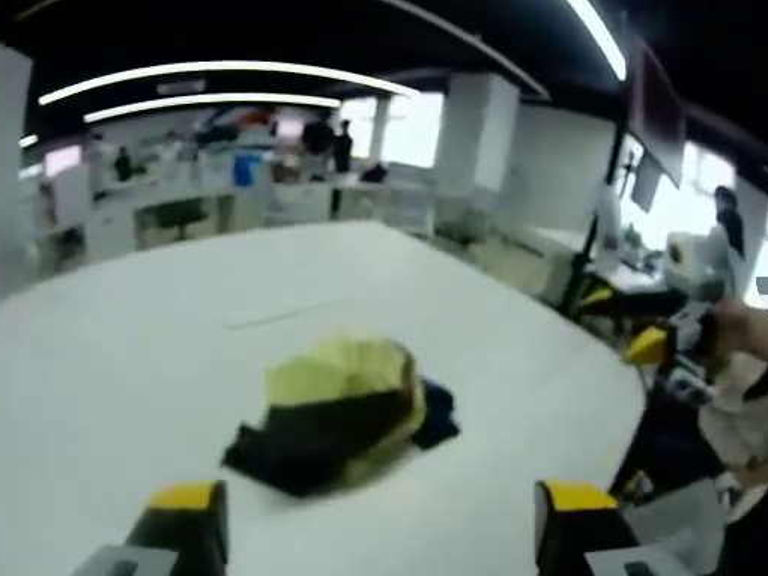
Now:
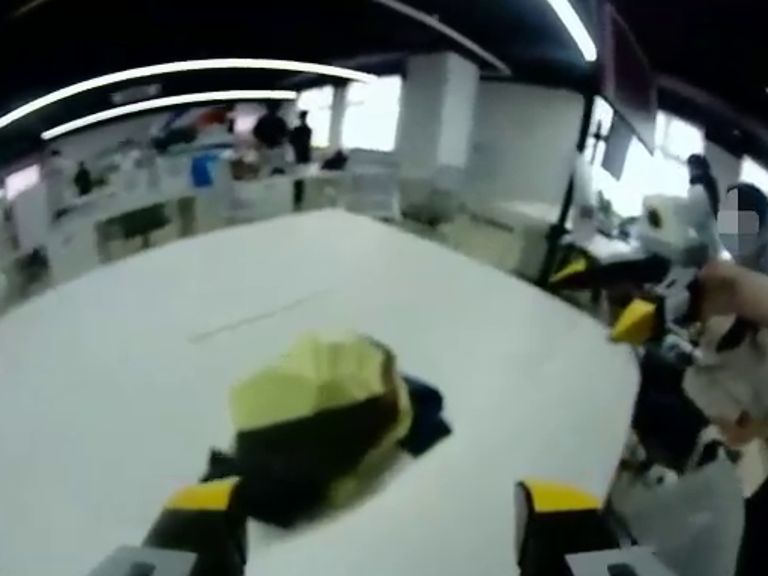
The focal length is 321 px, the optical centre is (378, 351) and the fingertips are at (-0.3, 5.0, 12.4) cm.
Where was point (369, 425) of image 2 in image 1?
[384, 415]
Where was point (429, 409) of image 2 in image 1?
[440, 409]
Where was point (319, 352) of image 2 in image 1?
[348, 348]
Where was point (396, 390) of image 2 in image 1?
[412, 388]
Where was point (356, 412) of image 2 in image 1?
[375, 402]
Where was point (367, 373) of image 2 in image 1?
[389, 371]
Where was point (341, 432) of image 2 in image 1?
[360, 418]
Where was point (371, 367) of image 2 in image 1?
[394, 366]
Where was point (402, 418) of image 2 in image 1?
[415, 414]
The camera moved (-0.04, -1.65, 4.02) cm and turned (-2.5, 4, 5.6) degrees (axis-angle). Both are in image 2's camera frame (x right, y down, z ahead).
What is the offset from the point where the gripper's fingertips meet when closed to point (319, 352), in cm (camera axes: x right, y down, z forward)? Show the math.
Match in image 1: (348, 348)
Lens distortion: small
With the camera's turn undone = (348, 348) rotated by (2.5, -4, -5.6) degrees = (324, 338)
Disparity in y = 338 - 352 = -14 px
Pixels from centre = 338 - 351 = -13 px
Depth = (focal length * move down - pixels from centre * move ahead) / disparity = (321 * (-1.65) - (-13) * 4.02) / (-14) = (-529.65 - (-52.26)) / (-14) = -477.39 / (-14) = 34.1 cm
Right of the camera ≈ -6.4 cm
Down from the camera ≈ 0.2 cm
Offset = (right, down, depth) - fingertips = (-6.4, 0.2, 34.1) - (-0.3, 5.0, 12.4) = (-6.1, -4.8, 21.7) cm
Would the fingertips close on that exact spot? no
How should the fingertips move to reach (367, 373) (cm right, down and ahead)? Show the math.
Match in image 1: (389, 371)
Lens distortion: small
With the camera's turn undone = (389, 371) rotated by (2.5, -4, -5.6) degrees = (368, 357)
Disparity in y = 357 - 373 = -16 px
Pixels from centre = 357 - 351 = 6 px
Depth = (focal length * move down - pixels from centre * move ahead) / disparity = (321 * (-1.65) - 6 * 4.02) / (-16) = (-529.65 - 24.12) / (-16) = -553.77 / (-16) = 34.6 cm
Right of the camera = (x - centre x) * depth / focal length = (367 - 378) * 34.6 / 321 = -1.2 cm
Down from the camera = (y - centre y) * depth / focal length = (373 - 351) * 34.6 / 321 = 2.4 cm
Offset = (right, down, depth) - fingertips = (-1.2, 2.4, 34.6) - (-0.3, 5.0, 12.4) = (-0.9, -2.6, 22.2) cm
Would the fingertips close on that exact spot? no
